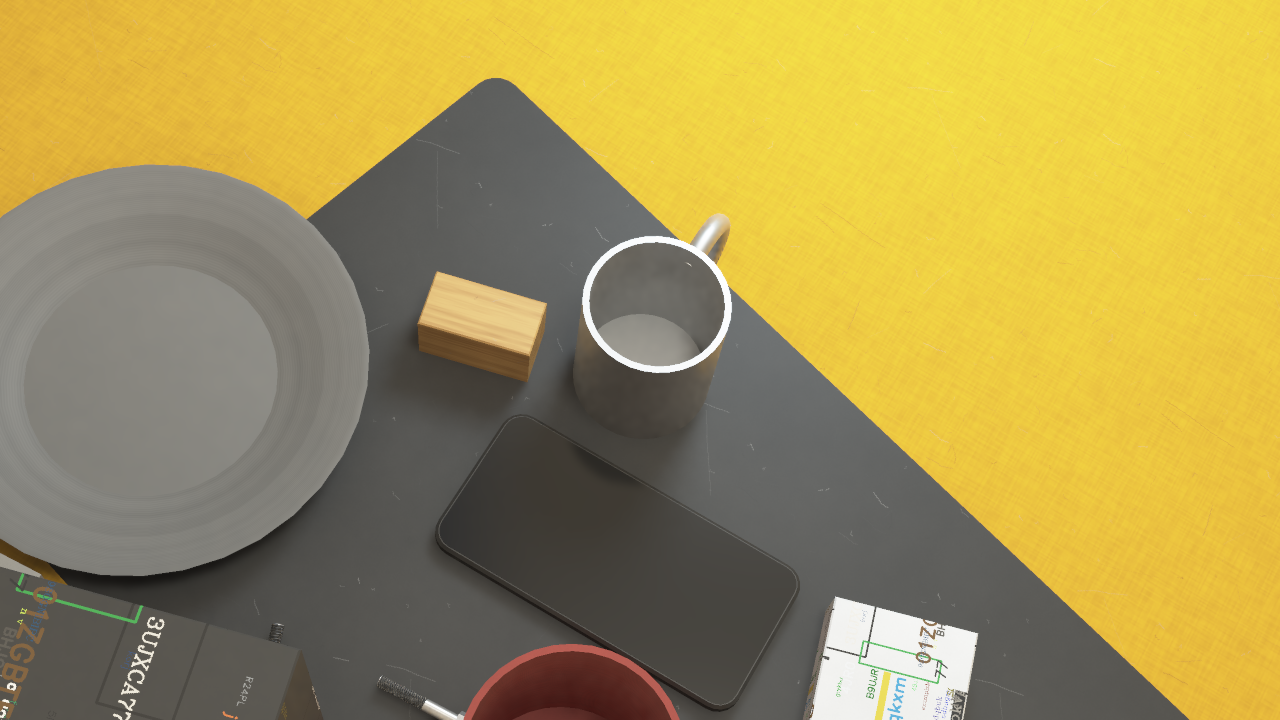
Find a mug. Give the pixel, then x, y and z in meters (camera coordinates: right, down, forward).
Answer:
(652, 326), at (0.006, -0.016, 0.945)

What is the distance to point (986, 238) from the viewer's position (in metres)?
0.984

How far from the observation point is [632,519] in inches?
35.50

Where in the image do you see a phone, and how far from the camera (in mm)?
(618, 561), 893 mm

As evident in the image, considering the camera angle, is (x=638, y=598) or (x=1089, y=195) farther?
(x=1089, y=195)

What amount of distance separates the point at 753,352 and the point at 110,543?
0.316 meters

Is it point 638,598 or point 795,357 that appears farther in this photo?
point 795,357

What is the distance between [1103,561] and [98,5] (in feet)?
1.890

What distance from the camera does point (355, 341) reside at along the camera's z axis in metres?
0.909

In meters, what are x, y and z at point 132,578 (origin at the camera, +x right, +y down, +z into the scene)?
(-0.231, 0.099, 0.880)

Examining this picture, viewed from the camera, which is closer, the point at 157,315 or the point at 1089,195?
the point at 157,315

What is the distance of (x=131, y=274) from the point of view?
933 millimetres

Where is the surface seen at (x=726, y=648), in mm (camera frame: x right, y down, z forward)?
(39, 132, 882)

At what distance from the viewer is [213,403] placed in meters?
0.911

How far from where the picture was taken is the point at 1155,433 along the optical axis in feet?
3.117

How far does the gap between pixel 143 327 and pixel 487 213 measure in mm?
176

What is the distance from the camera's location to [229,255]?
936 mm

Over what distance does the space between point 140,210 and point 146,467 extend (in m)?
0.128

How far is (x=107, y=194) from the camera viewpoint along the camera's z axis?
930mm
